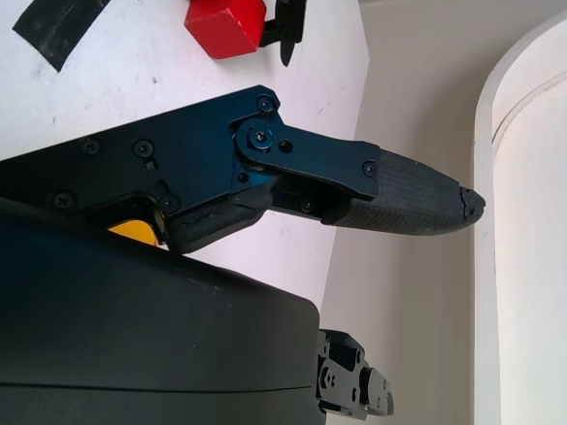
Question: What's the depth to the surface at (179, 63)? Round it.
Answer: 12 in.

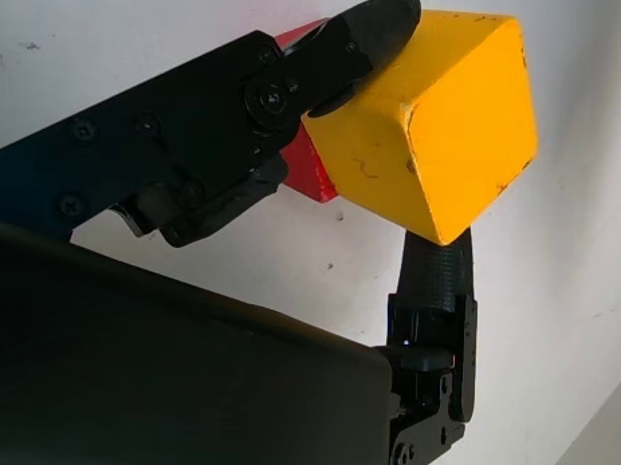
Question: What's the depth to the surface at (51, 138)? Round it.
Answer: 3 in.

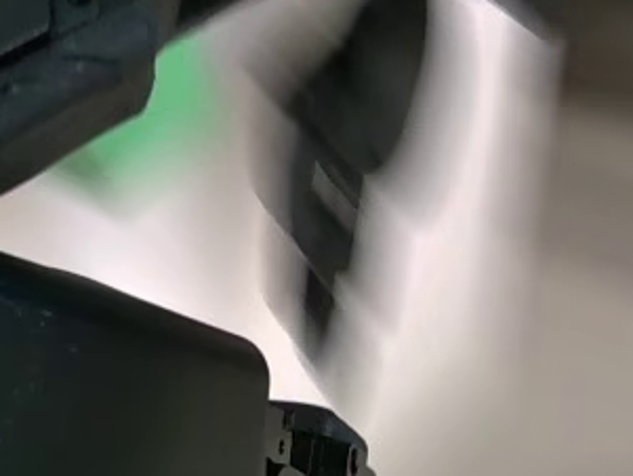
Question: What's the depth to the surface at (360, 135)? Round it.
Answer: 16 in.

